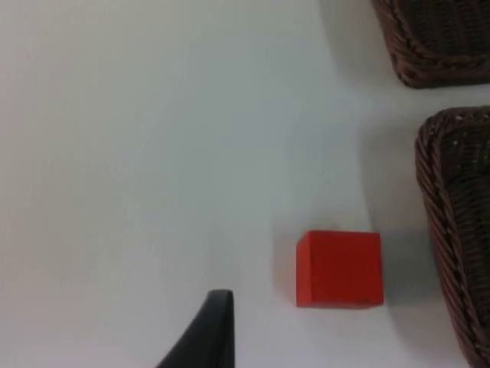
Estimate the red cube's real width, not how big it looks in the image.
62 millimeters.
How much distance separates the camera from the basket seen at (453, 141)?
354 millimeters.
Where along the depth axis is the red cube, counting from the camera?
312 millimeters.
